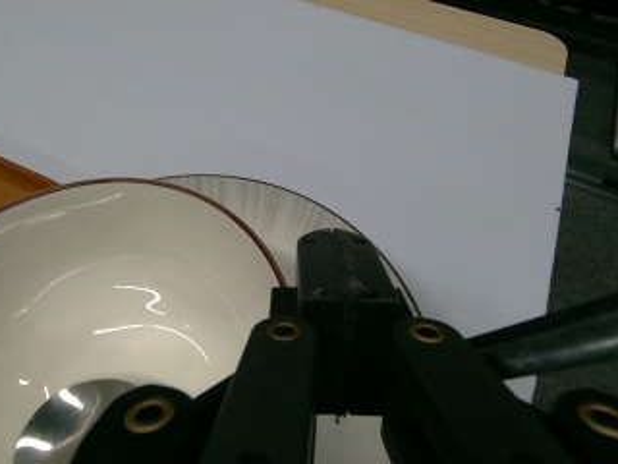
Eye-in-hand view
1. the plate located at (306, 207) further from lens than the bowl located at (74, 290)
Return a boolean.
true
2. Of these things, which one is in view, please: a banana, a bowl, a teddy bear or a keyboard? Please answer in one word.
Bowl
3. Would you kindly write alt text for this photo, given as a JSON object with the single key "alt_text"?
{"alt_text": "A black robot gripper above a cream bowl with a brown rim and a plate, beside a white surface."}
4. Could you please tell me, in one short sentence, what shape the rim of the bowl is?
The rim of the bowl is round.
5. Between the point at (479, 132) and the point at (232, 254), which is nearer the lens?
point at (232, 254)
